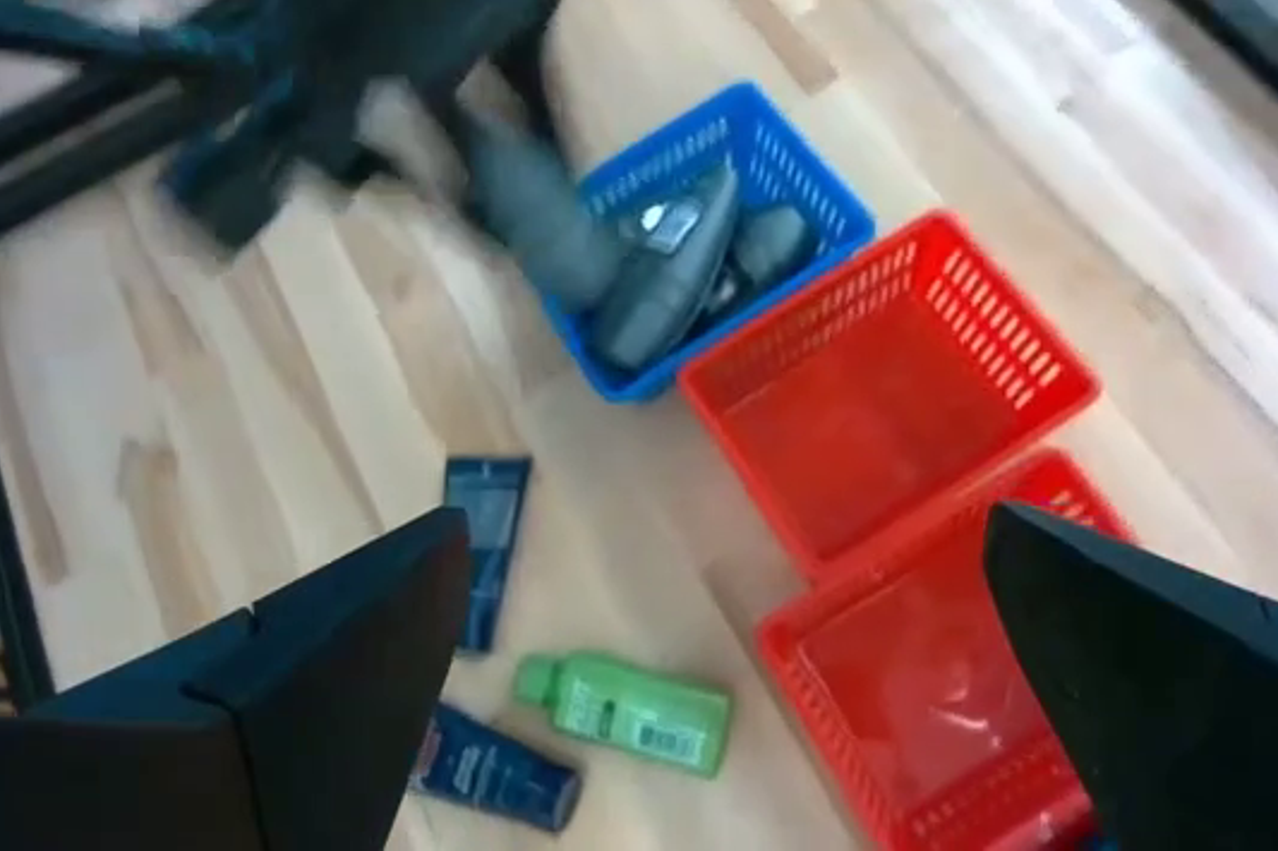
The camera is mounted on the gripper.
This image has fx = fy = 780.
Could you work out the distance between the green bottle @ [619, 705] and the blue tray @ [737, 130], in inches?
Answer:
Roughly 11.7 inches in a straight line.
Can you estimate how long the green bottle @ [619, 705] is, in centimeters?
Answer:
Best guess, 10.0 centimeters.
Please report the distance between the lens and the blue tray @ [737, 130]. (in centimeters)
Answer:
Roughly 41.8 centimeters from the viewpoint.
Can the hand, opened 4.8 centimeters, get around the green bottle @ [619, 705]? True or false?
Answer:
True.
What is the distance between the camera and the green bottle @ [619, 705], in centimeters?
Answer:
Approximately 34.2 centimeters.
